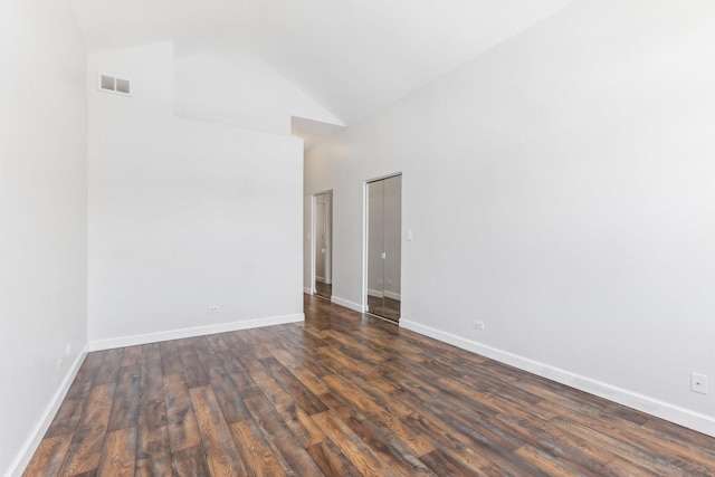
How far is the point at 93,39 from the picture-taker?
11.3ft

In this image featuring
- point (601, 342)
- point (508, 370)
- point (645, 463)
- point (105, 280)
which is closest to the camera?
point (645, 463)

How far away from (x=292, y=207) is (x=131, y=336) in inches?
96.5

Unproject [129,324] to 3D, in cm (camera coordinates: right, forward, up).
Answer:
(-254, 378, -96)

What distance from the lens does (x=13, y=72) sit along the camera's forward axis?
1.70 meters

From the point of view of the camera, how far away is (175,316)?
404cm

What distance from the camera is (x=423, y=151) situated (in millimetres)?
4215

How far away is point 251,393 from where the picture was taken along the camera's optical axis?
2.60 meters

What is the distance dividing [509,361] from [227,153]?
4009mm

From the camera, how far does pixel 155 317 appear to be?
3924mm

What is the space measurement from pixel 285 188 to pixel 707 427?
180 inches

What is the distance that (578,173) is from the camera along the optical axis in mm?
2744

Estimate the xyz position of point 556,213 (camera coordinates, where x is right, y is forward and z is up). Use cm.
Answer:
(170, 289, 21)

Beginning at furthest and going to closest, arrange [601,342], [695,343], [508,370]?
1. [508,370]
2. [601,342]
3. [695,343]

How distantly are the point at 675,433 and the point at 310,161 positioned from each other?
20.9ft

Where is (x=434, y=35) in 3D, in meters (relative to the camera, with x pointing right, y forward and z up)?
(0.78, 3.45, 2.07)

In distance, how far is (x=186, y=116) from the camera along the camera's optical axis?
4852 millimetres

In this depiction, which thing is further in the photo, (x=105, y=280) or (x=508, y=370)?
(x=105, y=280)

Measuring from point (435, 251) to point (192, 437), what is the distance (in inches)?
118

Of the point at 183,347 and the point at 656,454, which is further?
the point at 183,347

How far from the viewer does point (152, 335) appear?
12.7 feet

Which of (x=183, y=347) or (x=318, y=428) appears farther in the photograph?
(x=183, y=347)

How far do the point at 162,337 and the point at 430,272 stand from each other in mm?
3245
